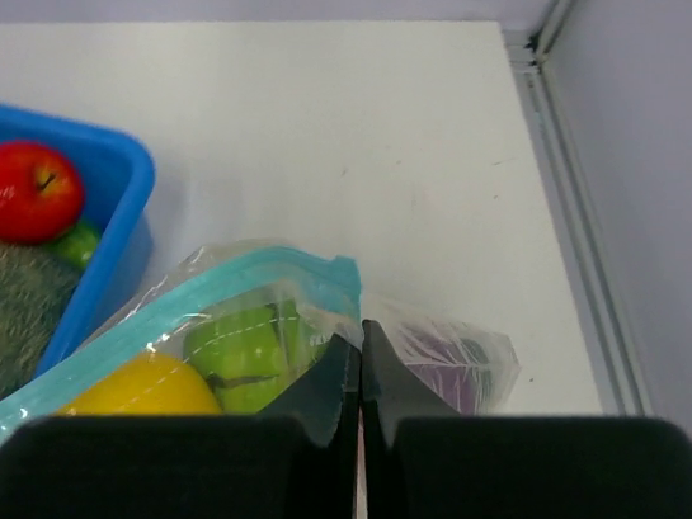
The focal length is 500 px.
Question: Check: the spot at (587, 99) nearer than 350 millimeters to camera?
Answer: no

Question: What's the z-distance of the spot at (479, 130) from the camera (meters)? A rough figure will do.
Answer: roughly 0.57 meters

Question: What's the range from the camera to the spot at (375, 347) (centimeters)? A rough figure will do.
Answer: roughly 12 centimeters

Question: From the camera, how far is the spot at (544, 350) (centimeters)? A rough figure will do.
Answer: roughly 48 centimeters

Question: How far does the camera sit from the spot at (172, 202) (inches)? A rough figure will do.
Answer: roughly 20 inches

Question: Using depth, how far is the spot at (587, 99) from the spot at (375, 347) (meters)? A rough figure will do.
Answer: roughly 0.59 meters

